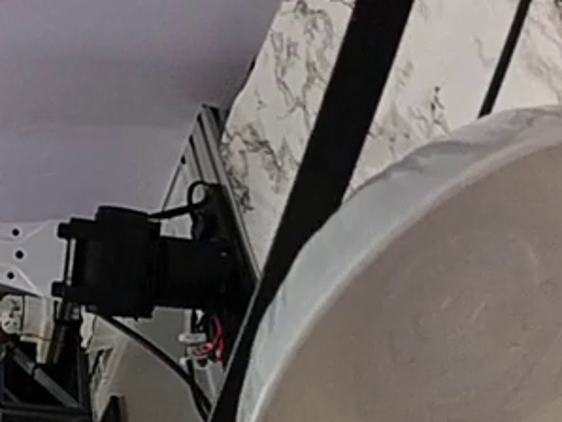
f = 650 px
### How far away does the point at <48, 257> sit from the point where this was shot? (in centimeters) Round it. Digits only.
49

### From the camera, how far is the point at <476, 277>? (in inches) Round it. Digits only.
5

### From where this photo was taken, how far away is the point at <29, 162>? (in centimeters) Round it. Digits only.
68

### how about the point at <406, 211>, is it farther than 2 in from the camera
Yes.

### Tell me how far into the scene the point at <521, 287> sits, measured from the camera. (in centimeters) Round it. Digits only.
12

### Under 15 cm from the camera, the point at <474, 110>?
No.

